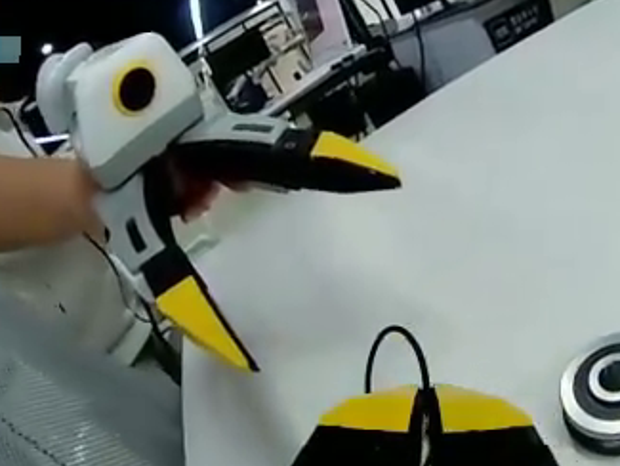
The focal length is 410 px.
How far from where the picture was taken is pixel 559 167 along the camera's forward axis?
9.51 inches

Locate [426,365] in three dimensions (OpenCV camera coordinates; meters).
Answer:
(0.053, 0.065, 0.183)

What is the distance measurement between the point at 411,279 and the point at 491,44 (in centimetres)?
208.5

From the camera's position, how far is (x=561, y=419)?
0.384ft

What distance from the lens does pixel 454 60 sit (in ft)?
6.985

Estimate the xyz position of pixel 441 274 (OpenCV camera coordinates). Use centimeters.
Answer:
(7.9, 2.6, 23.5)

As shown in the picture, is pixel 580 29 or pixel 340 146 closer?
pixel 340 146

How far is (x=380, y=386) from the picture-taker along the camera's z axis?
0.192 metres

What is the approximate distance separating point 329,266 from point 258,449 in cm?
16.6

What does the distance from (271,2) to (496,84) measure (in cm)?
521.2

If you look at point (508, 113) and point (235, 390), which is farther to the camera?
point (508, 113)

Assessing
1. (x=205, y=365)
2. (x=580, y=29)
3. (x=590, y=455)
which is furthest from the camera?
(x=580, y=29)

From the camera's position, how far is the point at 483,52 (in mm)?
1893

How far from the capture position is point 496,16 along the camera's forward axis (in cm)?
176.0

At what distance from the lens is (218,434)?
0.234 m

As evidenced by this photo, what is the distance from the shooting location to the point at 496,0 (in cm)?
171.7

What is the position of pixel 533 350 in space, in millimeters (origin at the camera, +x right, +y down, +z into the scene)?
(93, 54, 151)

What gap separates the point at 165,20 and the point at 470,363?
516.4cm

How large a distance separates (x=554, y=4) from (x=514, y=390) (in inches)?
94.79

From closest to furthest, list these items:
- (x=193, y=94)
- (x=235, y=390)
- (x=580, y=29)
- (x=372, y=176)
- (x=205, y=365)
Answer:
1. (x=372, y=176)
2. (x=193, y=94)
3. (x=235, y=390)
4. (x=205, y=365)
5. (x=580, y=29)

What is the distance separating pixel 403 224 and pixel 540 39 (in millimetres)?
519

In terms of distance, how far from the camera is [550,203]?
219 mm

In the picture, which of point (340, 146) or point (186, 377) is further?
point (186, 377)
